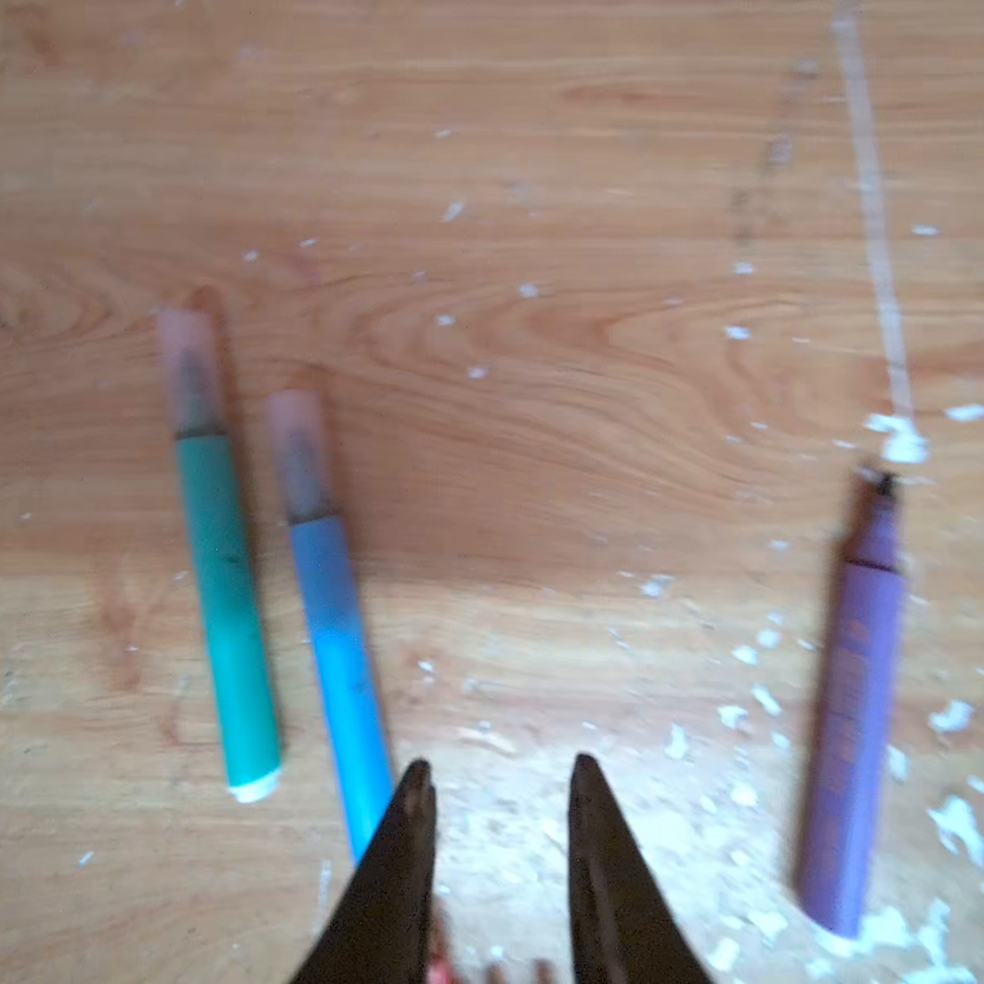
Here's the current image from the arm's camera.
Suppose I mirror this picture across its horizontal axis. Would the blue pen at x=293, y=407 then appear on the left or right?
left
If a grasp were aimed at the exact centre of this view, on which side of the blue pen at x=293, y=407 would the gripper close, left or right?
right
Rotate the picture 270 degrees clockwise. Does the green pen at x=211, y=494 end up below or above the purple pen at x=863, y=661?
below
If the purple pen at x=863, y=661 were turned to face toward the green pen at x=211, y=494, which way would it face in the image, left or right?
left
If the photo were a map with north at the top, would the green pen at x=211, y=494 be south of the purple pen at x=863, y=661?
no
